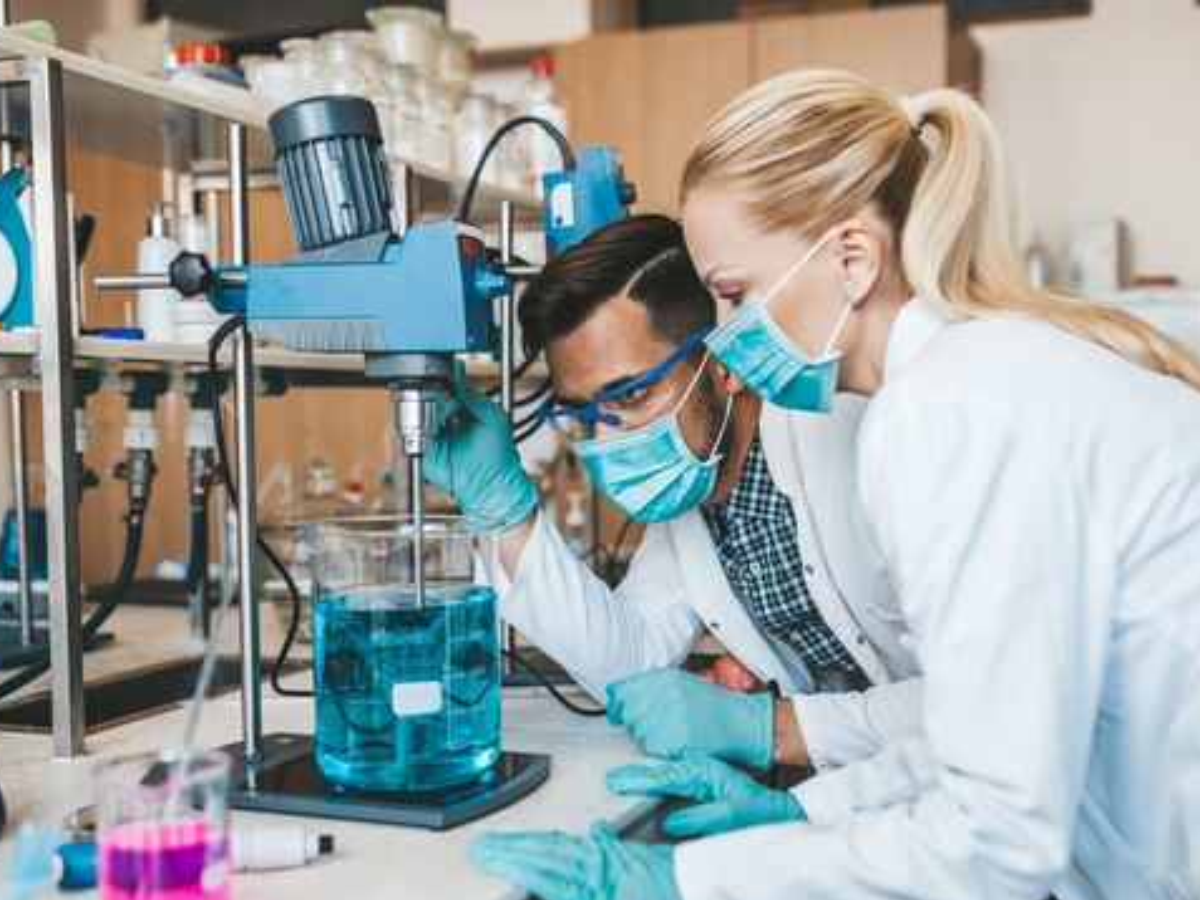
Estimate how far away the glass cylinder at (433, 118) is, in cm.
218.2
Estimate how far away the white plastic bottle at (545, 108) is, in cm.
235.4
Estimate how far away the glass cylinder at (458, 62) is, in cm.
252.1
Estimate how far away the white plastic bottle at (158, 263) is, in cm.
160.0
